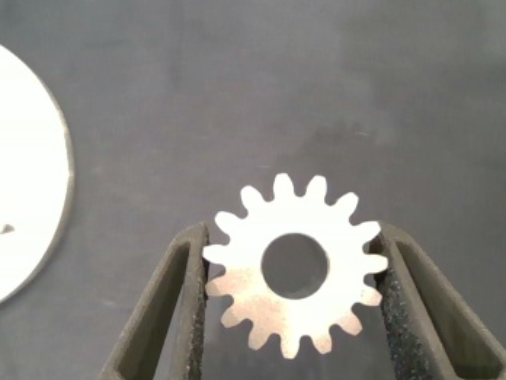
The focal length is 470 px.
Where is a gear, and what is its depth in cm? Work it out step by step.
Location: (291, 318)
Opposite edges: (288, 176), (302, 337)
Apparent size = √((302 − 288)² + (337 − 176)²) = 162 px
True size ≈ 3.6 cm
Depth = focal length × true size / apparent size = 470 × 3.6 / 162 = 10.4 cm
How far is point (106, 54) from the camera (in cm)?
21.8
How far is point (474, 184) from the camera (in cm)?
20.1
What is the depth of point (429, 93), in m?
0.202
